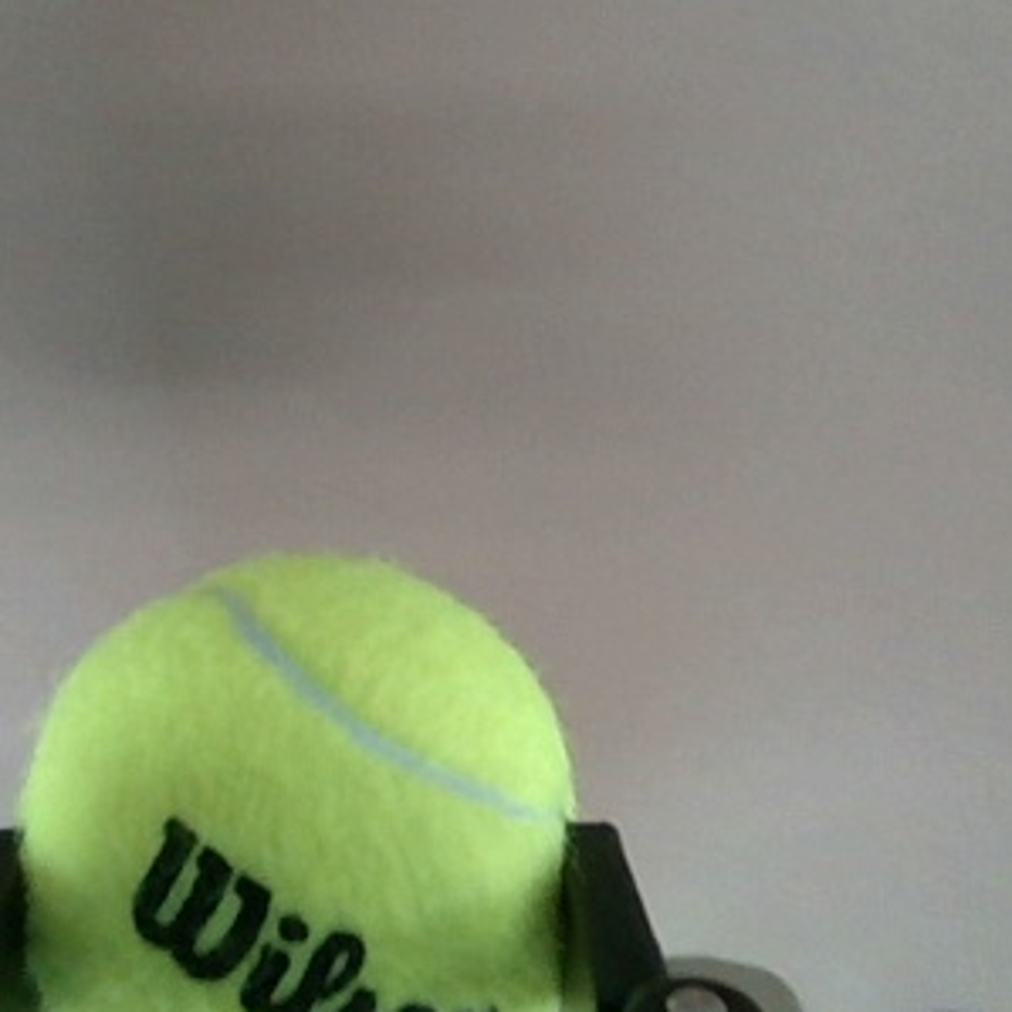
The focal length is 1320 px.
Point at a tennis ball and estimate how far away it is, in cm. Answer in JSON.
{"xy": [299, 793], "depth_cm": 12.5}
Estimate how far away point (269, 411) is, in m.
0.361
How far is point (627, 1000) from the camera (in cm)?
11.7
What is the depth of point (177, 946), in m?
0.122
